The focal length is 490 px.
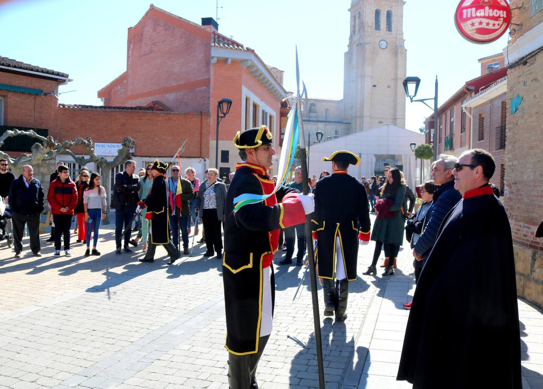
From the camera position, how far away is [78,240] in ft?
38.9

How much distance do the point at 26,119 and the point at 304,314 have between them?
20.8 metres

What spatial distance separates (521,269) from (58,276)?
7.02 meters

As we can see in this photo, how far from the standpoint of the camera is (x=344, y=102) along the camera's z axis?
7969 centimetres

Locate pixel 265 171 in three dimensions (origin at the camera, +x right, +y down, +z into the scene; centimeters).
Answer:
(-4, -16, 344)

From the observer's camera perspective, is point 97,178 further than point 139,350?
Yes

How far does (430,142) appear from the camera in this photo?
43.9m

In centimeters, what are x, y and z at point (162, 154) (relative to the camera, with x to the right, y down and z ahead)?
(-514, -190, 2305)

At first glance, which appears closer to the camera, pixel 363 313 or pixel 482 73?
pixel 363 313

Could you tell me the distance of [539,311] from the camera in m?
6.10

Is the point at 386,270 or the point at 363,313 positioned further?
the point at 386,270

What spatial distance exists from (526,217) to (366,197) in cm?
277

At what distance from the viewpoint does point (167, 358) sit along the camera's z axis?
4410mm

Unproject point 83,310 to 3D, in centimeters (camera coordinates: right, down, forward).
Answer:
(-229, 142, 596)

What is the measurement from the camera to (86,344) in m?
4.79

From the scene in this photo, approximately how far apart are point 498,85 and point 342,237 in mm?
18831

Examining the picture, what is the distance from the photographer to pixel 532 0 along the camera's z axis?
693 cm

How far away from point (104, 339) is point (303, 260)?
18.2ft

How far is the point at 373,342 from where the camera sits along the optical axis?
4.90 m

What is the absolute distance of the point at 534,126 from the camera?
268 inches

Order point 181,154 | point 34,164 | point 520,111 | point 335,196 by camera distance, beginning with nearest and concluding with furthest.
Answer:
point 335,196
point 520,111
point 34,164
point 181,154

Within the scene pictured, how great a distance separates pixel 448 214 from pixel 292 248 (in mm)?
6419

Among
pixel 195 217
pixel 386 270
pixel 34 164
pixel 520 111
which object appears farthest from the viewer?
pixel 34 164
